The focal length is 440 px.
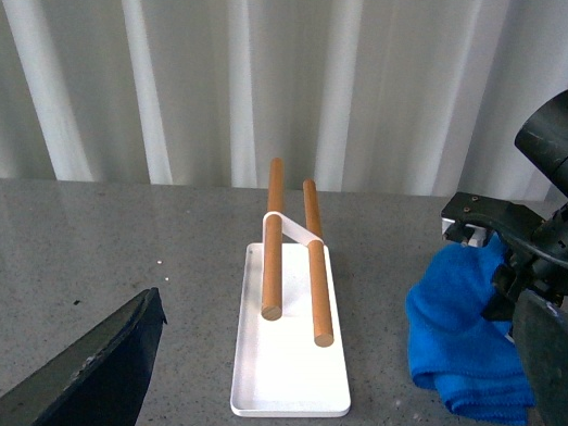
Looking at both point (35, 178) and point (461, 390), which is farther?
point (35, 178)

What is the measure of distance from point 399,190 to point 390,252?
201mm

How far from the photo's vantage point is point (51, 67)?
0.622 m

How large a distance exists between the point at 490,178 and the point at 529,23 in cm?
25.5

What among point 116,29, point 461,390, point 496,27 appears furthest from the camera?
point 116,29

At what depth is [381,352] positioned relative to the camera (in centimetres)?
44.2

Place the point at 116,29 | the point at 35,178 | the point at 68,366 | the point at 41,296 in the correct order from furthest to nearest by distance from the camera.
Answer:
the point at 35,178 > the point at 116,29 > the point at 41,296 > the point at 68,366

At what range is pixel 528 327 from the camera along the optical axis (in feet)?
0.307

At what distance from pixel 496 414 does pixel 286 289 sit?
24.9cm

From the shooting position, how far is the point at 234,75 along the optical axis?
2.087 ft

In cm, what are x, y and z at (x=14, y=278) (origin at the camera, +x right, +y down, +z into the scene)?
(-32.5, 7.9, 52.7)

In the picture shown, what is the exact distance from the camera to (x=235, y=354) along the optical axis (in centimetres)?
43.5

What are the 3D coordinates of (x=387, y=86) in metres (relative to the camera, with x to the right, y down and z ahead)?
(0.156, -0.192, 0.654)

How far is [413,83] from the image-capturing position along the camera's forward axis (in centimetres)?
65.7

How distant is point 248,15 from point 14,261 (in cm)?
43.7

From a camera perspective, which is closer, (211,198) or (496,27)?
(496,27)

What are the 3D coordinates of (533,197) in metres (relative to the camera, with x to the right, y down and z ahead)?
(0.437, -0.028, 0.744)

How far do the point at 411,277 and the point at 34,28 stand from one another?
0.601m

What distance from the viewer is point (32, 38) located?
1.963 feet

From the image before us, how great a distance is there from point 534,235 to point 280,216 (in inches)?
8.22

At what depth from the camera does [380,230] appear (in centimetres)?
64.1

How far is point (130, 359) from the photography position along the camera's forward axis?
84mm

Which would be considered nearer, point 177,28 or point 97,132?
point 177,28
